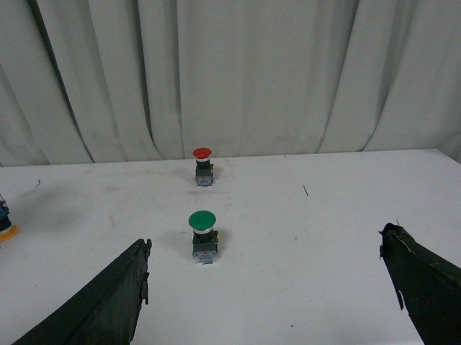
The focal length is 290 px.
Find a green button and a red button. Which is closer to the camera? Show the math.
Green button: pixel (202, 221), depth ≈ 41.7 cm
Red button: pixel (204, 152), depth ≈ 61.7 cm
Comparison: 41.7 < 61.7
Closer: green button
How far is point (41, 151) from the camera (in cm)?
72.1
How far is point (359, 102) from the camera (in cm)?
66.3
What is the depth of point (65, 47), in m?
0.554
